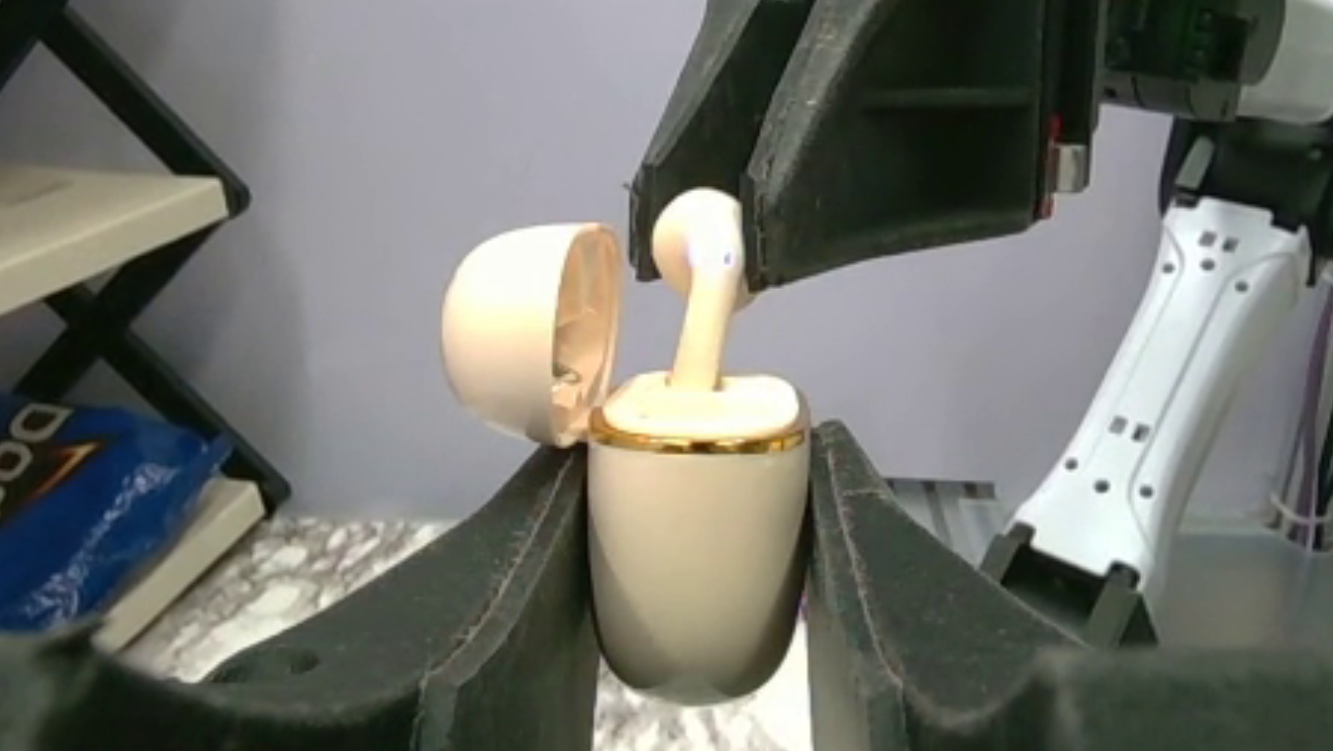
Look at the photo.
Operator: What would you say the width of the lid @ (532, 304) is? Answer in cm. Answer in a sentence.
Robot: Side to side, the width of the lid @ (532, 304) is about 2.0cm.
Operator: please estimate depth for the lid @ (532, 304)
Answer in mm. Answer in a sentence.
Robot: In this image, the depth of the lid @ (532, 304) is roughly 121mm.
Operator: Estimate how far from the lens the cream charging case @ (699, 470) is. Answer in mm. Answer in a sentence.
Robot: The distance from the camera to the cream charging case @ (699, 470) is 121mm.
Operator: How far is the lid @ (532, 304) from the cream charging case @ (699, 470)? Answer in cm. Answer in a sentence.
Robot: Measured in 3D, the distance from the lid @ (532, 304) to the cream charging case @ (699, 470) is 2.4cm.
